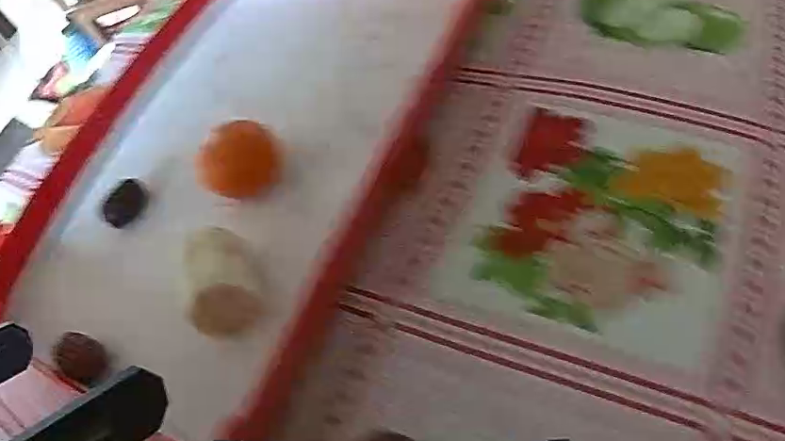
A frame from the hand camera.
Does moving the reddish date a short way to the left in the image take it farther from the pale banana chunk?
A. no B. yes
B. yes
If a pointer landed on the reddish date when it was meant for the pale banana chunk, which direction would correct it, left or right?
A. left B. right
B. right
